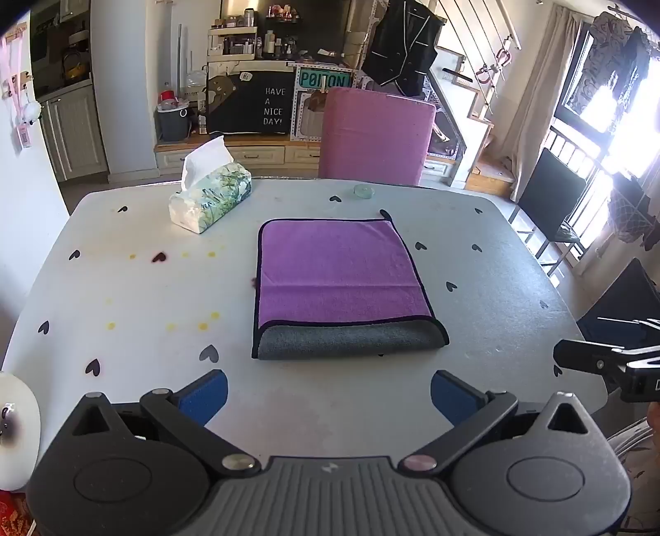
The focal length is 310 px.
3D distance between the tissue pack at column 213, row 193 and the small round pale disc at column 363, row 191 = 0.353 metres
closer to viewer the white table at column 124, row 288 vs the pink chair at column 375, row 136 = The white table
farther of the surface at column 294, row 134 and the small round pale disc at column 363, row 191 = The surface at column 294, row 134
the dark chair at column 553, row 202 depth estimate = 1.409 metres
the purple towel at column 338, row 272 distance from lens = 0.528 metres
